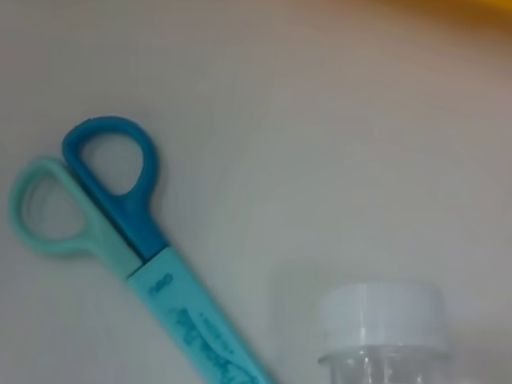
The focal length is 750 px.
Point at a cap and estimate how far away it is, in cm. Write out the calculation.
Pixel: (367, 314)
Edge pixels: (384, 283), (384, 344)
Span in the image = 344 - 283 = 61 px
Real span ≈ 1.5 cm
Distance from the camera = focal length * real span / span in the image = 750 * 1.5 / 61 = 18.4 cm
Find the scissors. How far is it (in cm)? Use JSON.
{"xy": [119, 233], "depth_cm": 24.1}
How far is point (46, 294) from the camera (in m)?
0.24
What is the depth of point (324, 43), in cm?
24.6
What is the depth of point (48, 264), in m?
0.24
